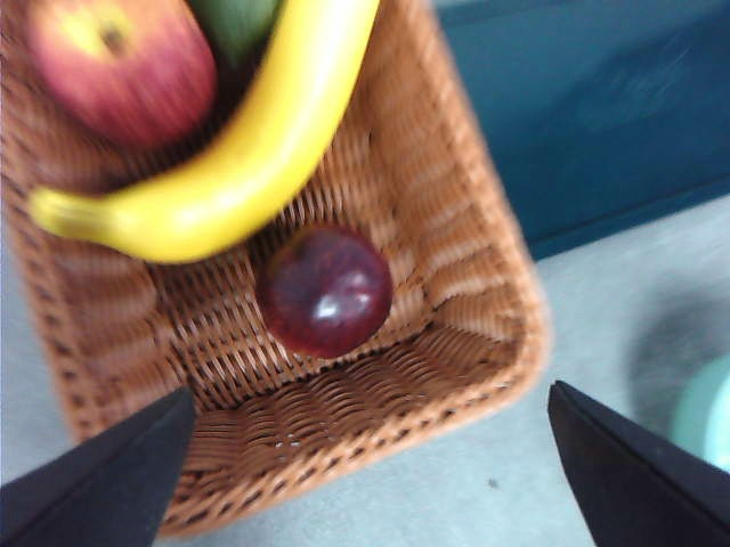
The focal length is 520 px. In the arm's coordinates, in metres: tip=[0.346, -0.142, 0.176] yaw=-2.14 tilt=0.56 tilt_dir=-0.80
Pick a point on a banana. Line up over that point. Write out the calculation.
Banana: pixel (186, 213)
Going straight down, the gripper lands at: (338, 384)
Gap right in the image ≈ -0.066 m
Gap up in the image ≈ 0.070 m
Image right, in the arm's axes = (cos(yaw), sin(yaw)) = (cos(-2.14), sin(-2.14)) = (-0.539, -0.842)
Image up, in the arm's axes = (-sin(yaw), cos(yaw)) = (0.842, -0.539)
Move = gap right · image right + gap up · image up = -0.066 · (-0.539, -0.842) + 0.070 · (0.842, -0.539) = (0.095, 0.018) m
Goal = tip + move = (0.346, -0.142) + (0.095, 0.018) = (0.441, -0.124) m
Length of the move = √(0.095² + 0.018²) = 0.097 m
Lined up already (within 0.02 m)? 0.097 ≥ 0.02, so no
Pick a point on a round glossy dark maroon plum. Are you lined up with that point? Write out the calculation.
Round glossy dark maroon plum: pixel (325, 287)
Going straight down, the gripper lands at: (338, 384)
Gap right in the image ≈ -0.010 m
Gap up in the image ≈ 0.039 m
Image right, in the arm's axes = (cos(yaw), sin(yaw)) = (cos(-2.14), sin(-2.14)) = (-0.539, -0.842)
Image up, in the arm's axes = (-sin(yaw), cos(yaw)) = (0.842, -0.539)
Move = gap right · image right + gap up · image up = -0.010 · (-0.539, -0.842) + 0.039 · (0.842, -0.539) = (0.038, -0.013) m
Goal = tip + move = (0.346, -0.142) + (0.038, -0.013) = (0.384, -0.155) m
Length of the move = √(0.038² + (-0.013)²) = 0.040 m
Lined up (within 0.02 m)? 0.040 ≥ 0.02, so no
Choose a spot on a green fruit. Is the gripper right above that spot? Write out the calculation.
Green fruit: pixel (236, 25)
Going straight down, the gripper lands at: (338, 384)
Gap right in the image ≈ -0.050 m
Gap up in the image ≈ 0.158 m
Image right, in the arm's axes = (cos(yaw), sin(yaw)) = (cos(-2.14), sin(-2.14)) = (-0.539, -0.842)
Image up, in the arm's axes = (-sin(yaw), cos(yaw)) = (0.842, -0.539)
Move = gap right · image right + gap up · image up = -0.050 · (-0.539, -0.842) + 0.158 · (0.842, -0.539) = (0.160, -0.043) m
Goal = tip + move = (0.346, -0.142) + (0.160, -0.043) = (0.506, -0.185) m
Length of the move = √(0.160² + (-0.043)²) = 0.166 m
Lined up (within 0.02 m)? 0.166 ≥ 0.02, so no
